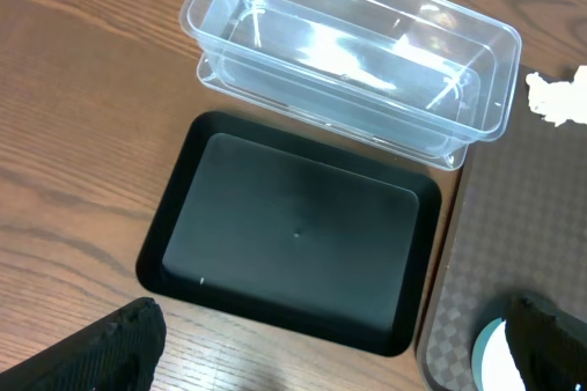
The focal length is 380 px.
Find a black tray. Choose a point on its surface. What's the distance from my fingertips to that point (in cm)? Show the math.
Where the fingertips would meet: pixel (327, 315), depth ~ 9.5 cm
Black tray: pixel (291, 235), depth ~ 39.9 cm
Ahead = object depth - fingertip depth = 39.9 - 9.5 = 30.4 cm
Right of the fingertips ~ -4.2 cm
Down from the fingertips ~ 2.2 cm
Distance = sqrt(ahead**2 + right**2 + down**2) = sqrt(30.4**2 + (-4.2)**2 + 2.2**2) = 30.8 cm
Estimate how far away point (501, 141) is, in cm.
46.1
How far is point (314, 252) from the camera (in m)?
0.398
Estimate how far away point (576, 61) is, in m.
0.506
